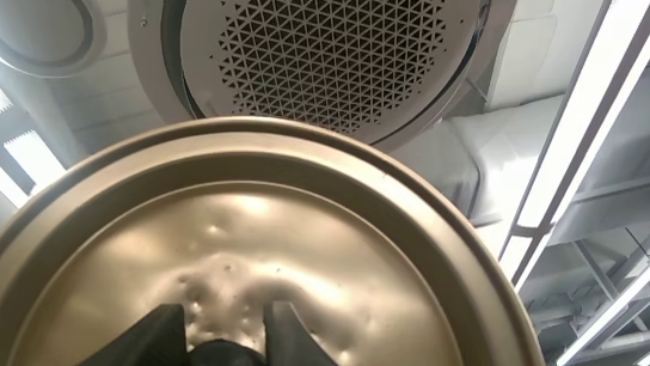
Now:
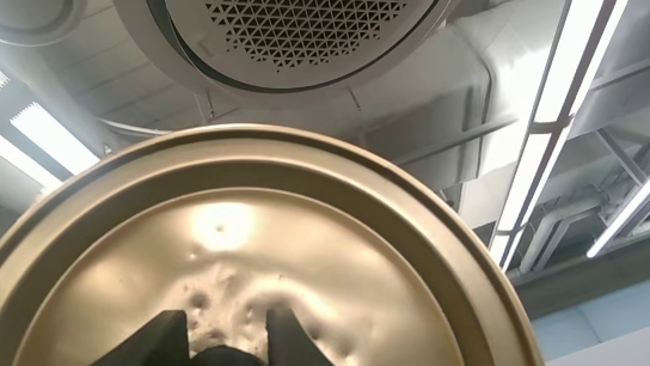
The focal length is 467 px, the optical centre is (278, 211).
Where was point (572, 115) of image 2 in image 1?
[554, 223]
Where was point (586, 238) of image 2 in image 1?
[556, 346]
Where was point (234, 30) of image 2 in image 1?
[242, 94]
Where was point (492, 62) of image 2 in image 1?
[482, 163]
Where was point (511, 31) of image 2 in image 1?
[503, 136]
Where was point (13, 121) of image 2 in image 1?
[7, 145]
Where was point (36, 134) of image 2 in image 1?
[27, 161]
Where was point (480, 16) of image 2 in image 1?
[475, 118]
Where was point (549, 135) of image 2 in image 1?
[530, 239]
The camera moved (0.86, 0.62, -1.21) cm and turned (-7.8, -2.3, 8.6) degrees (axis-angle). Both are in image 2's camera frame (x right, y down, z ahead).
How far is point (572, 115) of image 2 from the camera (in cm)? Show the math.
Match in image 1: (554, 223)
Lens distortion: small
With the camera's turn undone = (554, 223) rotated by (7.8, 2.3, -8.6) degrees = (577, 114)
Shift in x = 577 - 572 = 5 px, too small to triangulate
Estimated depth ≈ 199.4 cm
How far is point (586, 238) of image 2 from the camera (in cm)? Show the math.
Match in image 1: (556, 346)
Lens distortion: small
With the camera's turn undone = (556, 346) rotated by (7.8, 2.3, -8.6) degrees = (588, 238)
Shift in x = 588 - 586 = 2 px, too small to triangulate
Estimated depth ≈ 473.1 cm
